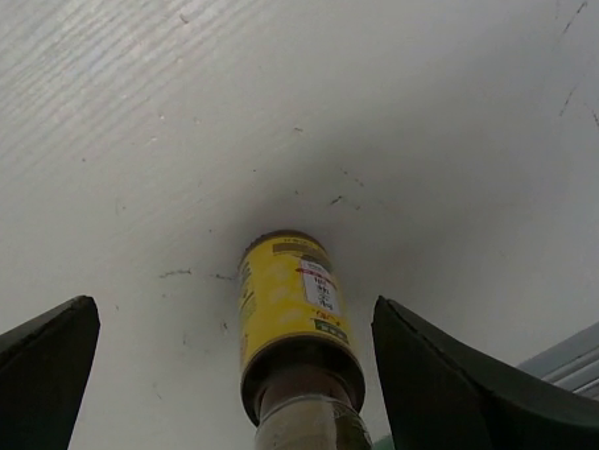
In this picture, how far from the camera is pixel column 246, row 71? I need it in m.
0.224
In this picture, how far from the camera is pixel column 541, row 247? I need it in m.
0.258
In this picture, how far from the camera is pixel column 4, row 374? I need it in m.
0.089
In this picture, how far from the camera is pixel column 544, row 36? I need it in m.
0.232
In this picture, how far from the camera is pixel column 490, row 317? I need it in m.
0.266
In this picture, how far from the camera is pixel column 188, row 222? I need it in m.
0.240
